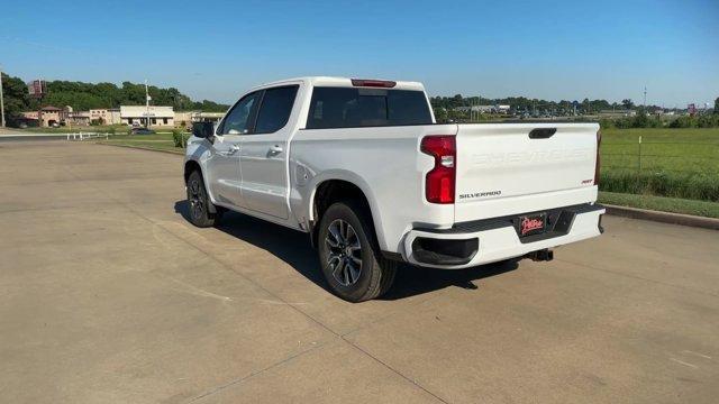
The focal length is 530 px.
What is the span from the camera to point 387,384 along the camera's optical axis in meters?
3.14

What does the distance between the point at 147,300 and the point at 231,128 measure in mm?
2570

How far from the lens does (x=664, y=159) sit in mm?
18141

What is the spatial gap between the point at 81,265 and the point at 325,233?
2.88 m

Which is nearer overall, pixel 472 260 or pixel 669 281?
pixel 472 260

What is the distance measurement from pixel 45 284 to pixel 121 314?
4.30ft

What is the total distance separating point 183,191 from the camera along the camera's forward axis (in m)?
11.5

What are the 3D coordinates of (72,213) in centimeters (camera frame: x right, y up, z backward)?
(-473, -19, -877)

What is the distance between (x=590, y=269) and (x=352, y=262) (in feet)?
8.44

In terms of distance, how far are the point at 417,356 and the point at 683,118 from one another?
214 ft

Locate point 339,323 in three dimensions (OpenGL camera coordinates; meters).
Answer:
(-0.15, -0.92, -4.02)

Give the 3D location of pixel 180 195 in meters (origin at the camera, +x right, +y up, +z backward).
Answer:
(-3.65, 0.13, -10.84)

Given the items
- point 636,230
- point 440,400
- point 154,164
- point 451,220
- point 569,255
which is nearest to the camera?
point 440,400

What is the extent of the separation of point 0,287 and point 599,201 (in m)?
8.19

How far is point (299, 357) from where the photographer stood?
3.49 meters

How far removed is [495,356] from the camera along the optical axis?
137 inches

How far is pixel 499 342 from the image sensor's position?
12.0ft

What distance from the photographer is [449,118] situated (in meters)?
7.44

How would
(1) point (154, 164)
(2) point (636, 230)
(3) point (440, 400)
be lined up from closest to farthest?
(3) point (440, 400) < (2) point (636, 230) < (1) point (154, 164)

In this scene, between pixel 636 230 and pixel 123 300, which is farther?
pixel 636 230

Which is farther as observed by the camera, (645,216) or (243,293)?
(645,216)

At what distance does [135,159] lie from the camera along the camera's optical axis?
68.4 feet

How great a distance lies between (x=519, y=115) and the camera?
6.48 metres
